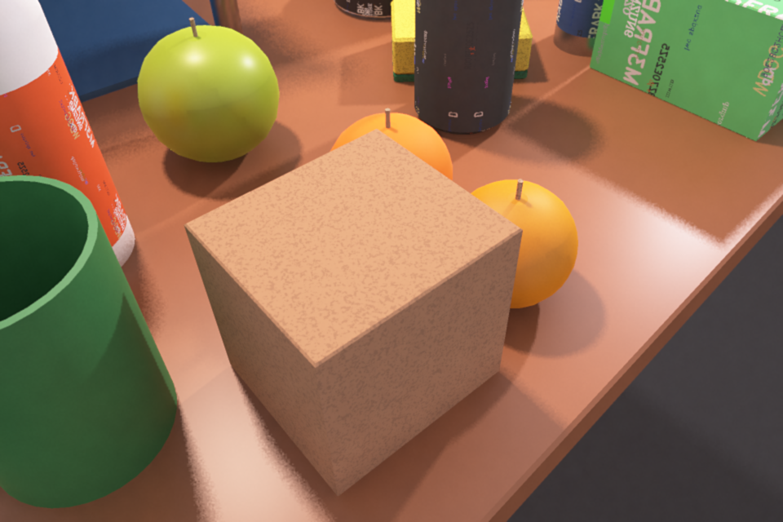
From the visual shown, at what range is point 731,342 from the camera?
1.362m

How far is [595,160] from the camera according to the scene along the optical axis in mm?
411

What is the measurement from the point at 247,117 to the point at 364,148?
13.0cm

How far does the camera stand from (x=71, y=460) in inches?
9.61

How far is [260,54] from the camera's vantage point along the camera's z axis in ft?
1.275

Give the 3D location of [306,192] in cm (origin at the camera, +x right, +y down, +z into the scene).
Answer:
(-3.3, -2.7, 25.7)

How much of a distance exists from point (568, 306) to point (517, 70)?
0.212 m

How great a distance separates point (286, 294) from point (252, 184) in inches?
7.71

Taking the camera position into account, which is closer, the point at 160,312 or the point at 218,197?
the point at 160,312

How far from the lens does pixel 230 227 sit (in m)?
0.244

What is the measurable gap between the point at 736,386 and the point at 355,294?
1287mm

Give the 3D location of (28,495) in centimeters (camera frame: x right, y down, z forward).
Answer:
(-14.0, 9.0, 25.7)

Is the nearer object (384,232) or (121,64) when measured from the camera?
(384,232)

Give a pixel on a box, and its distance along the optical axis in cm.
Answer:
[359, 298], 21.9 cm

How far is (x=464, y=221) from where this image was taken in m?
0.243

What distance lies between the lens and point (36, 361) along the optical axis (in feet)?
0.682

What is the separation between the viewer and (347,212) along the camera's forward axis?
0.814 ft

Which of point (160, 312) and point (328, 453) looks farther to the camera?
point (160, 312)
